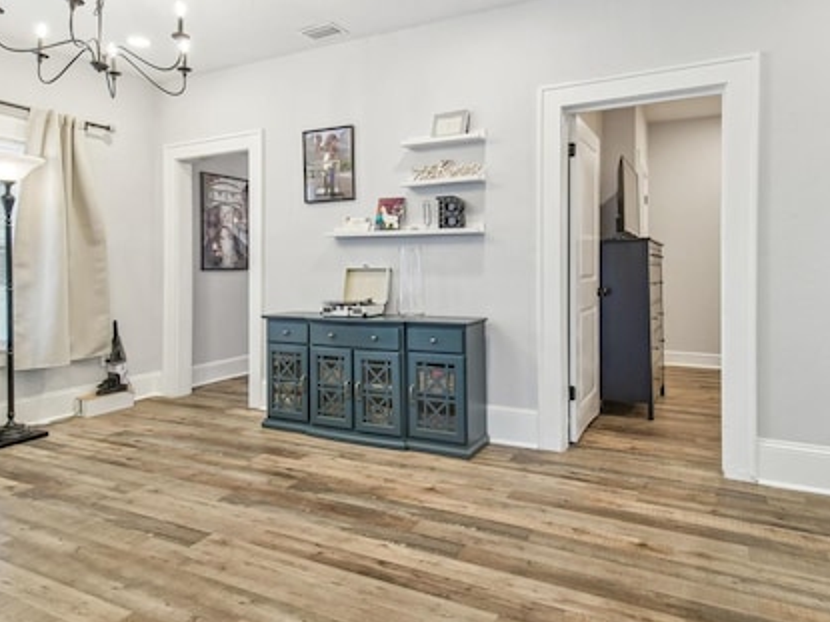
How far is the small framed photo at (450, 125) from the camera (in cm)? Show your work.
Endpoints: (431, 126), (470, 122)
Actual span ≈ 26.0 cm
Apparent span = √((470 − 431)² + (126 − 122)²) = 39 px
Focal length ≈ 580 px
Depth = focal length × actual span ÷ apparent span = 580 × 26.0 ÷ 39 = 386.7 cm
